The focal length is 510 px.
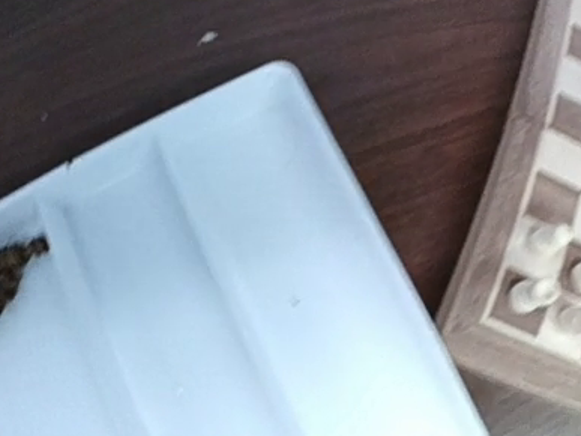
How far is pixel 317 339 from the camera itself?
26.9 cm

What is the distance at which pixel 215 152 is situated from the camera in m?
0.299

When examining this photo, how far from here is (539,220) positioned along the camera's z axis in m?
0.255

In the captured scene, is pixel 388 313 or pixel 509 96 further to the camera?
pixel 509 96

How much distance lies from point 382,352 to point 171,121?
0.172 metres

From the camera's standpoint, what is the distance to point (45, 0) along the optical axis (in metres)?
0.349

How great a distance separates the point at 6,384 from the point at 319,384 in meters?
0.193

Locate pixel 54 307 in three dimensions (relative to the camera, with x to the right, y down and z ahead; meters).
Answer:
(-0.143, 0.055, 0.282)

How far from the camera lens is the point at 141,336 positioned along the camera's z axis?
0.275 m

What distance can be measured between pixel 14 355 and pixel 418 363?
0.242m

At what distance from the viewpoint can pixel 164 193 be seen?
11.64 inches

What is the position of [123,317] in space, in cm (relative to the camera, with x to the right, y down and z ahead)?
(-9.6, 5.8, 27.8)

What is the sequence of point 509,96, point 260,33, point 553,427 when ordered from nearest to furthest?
point 553,427 < point 509,96 < point 260,33

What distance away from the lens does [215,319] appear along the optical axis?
0.275m

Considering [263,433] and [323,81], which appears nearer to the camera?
[263,433]

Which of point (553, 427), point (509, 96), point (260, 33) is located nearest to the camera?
point (553, 427)

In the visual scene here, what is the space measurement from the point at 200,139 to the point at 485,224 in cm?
17.2

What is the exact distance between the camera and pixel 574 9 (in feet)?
0.951

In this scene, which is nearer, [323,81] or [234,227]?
[234,227]

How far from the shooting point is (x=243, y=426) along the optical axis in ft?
0.851

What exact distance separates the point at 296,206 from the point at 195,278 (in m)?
0.070

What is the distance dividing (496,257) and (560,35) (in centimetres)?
15.9

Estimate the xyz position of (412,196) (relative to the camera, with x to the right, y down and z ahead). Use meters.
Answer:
(0.071, -0.013, 0.289)
